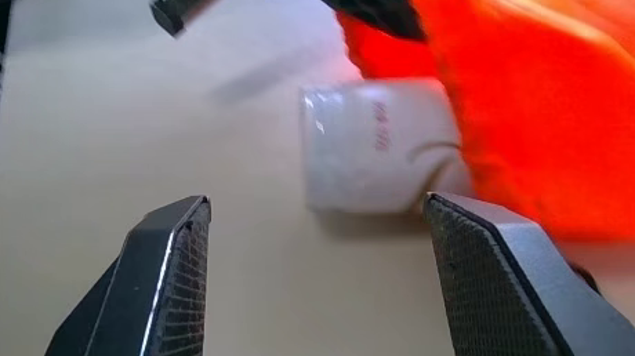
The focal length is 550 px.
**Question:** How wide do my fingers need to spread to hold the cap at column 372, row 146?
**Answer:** About 4.9 centimetres across.

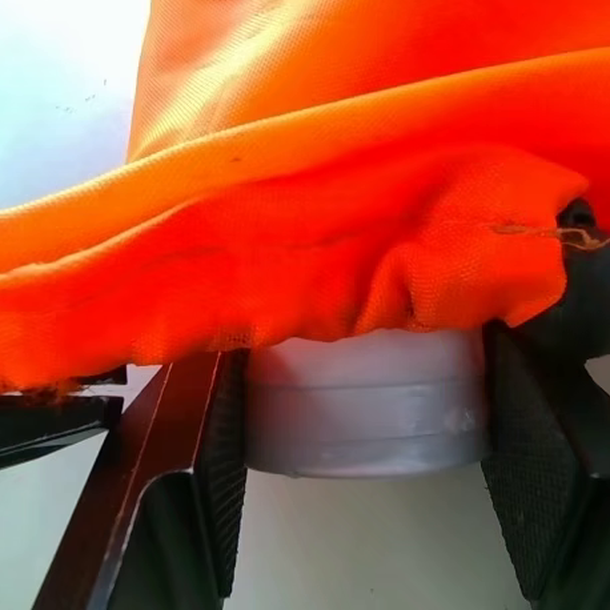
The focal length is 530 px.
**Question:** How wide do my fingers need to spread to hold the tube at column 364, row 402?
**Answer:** About 1.9 centimetres across.

